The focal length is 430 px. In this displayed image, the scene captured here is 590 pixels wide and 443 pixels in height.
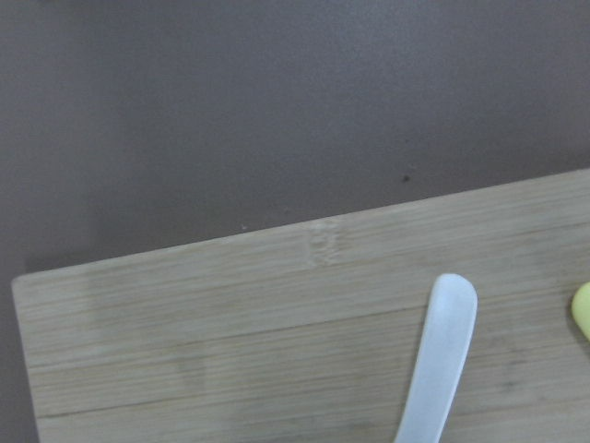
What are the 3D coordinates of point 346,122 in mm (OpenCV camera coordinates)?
(22, -43, 189)

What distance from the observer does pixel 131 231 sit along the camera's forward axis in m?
0.202

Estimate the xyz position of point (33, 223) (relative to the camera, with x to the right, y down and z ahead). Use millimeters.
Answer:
(-128, 2, 207)

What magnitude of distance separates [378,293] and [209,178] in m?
0.091

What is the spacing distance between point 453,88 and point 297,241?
0.310 feet

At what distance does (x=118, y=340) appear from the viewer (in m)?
0.183

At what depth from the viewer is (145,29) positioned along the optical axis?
200 millimetres

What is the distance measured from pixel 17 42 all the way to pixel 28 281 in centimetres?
11.6

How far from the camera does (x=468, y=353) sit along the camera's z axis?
168 mm

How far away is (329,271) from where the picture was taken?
0.173 meters

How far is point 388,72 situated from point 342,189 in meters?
0.055

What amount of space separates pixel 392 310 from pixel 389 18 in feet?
0.411

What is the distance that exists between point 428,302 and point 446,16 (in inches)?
4.81

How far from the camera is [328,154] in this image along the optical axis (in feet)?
0.625

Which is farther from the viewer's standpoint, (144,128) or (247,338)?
(144,128)

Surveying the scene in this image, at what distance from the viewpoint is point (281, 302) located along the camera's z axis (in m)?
0.175

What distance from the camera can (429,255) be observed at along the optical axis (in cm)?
16.9

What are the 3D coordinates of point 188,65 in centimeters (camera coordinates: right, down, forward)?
(-5.0, -7.2, 19.7)

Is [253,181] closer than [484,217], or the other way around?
[484,217]

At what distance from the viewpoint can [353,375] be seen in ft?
0.566

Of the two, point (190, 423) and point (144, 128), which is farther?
point (144, 128)
